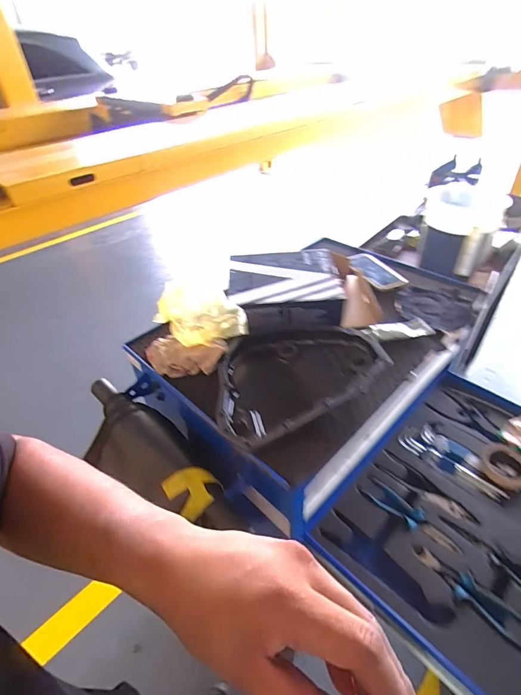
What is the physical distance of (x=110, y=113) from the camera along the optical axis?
2288mm

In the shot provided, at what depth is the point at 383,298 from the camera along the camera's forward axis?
2.804 feet

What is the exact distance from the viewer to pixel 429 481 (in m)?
0.770

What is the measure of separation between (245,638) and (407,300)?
767mm

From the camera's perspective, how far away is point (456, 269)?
987 mm

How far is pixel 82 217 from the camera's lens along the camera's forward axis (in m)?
1.485

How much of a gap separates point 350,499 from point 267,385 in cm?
29.0

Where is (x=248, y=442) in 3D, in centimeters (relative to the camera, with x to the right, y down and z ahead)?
(-1.8, 13.9, 54.4)

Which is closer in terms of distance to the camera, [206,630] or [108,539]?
[206,630]

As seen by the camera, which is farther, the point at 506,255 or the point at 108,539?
the point at 506,255

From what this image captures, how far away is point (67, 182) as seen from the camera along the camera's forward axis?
3.835 feet

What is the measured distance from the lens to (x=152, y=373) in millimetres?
707

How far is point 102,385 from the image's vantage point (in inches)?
28.67

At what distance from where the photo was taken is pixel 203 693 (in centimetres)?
106.3

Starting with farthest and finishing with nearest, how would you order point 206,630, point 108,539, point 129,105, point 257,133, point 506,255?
point 129,105, point 257,133, point 506,255, point 108,539, point 206,630

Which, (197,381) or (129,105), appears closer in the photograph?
(197,381)

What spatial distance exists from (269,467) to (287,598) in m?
0.370

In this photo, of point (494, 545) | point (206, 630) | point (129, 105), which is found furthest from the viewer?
point (129, 105)

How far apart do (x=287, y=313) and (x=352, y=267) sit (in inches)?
10.57

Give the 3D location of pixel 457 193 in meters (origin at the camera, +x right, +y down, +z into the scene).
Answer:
(0.548, -0.429, 1.038)

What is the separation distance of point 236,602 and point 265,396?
53.2cm

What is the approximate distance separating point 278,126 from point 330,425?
1488 mm

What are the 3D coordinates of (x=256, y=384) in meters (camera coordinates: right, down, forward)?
(-0.009, 0.073, 0.731)
